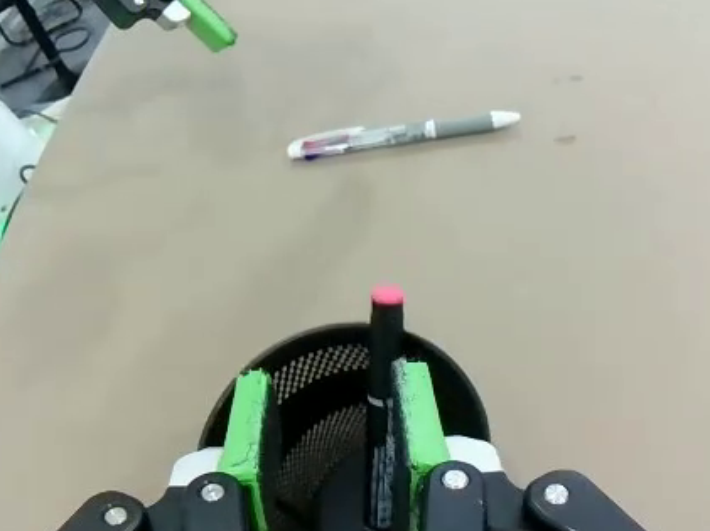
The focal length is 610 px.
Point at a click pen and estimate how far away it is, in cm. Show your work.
Pixel: (400, 135)
Opposite edges: (287, 150), (520, 115)
Span in the image = √((520 − 287)² + (150 − 115)²) = 236 px
Physical span ≈ 14.2 cm
Depth = focal length × physical span / span in the image = 610 × 14.2 / 236 = 36.7 cm
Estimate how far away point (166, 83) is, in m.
0.48
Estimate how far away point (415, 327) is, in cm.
28.4
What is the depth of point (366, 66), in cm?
41.5
